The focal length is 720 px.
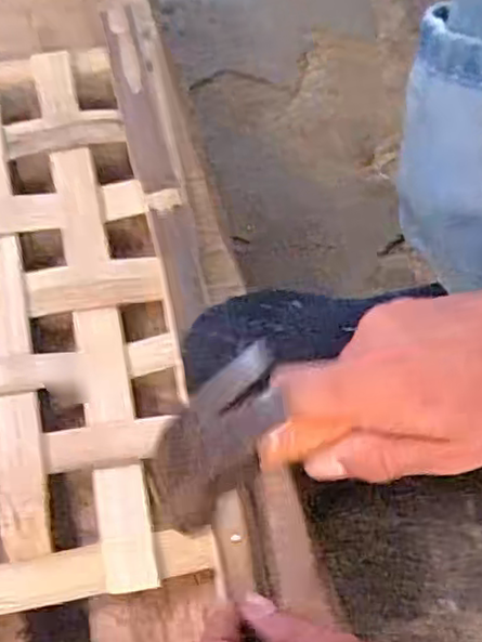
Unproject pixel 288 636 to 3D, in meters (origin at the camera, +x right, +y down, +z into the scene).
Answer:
(0.021, 0.139, 0.297)

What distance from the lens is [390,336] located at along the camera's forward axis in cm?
26.3

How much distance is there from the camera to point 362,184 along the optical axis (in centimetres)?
54.1

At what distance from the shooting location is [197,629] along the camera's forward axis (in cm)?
32.2

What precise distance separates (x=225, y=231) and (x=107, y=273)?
0.262 feet

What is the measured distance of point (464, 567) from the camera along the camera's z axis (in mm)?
389

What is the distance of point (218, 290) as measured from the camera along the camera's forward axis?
0.427 meters

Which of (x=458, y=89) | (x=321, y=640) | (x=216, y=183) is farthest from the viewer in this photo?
(x=216, y=183)

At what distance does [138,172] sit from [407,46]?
0.276 metres

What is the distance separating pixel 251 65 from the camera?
0.610 metres

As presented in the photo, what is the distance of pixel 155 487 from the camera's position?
1.166 ft

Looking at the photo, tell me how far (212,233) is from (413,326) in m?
0.211

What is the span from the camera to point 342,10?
644mm

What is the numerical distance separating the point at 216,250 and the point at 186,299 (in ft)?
0.168

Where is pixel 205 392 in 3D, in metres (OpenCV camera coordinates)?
(-0.018, 0.038, 0.372)

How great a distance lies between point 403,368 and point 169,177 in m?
0.241

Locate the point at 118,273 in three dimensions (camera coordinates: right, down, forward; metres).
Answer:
(-0.069, -0.024, 0.425)

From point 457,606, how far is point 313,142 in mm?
340

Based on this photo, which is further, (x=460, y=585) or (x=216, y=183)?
(x=216, y=183)

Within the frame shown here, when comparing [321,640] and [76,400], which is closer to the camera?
[321,640]

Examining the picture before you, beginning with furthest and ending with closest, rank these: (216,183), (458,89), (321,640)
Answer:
1. (216,183)
2. (458,89)
3. (321,640)

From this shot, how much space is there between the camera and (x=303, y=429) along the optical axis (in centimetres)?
27.0
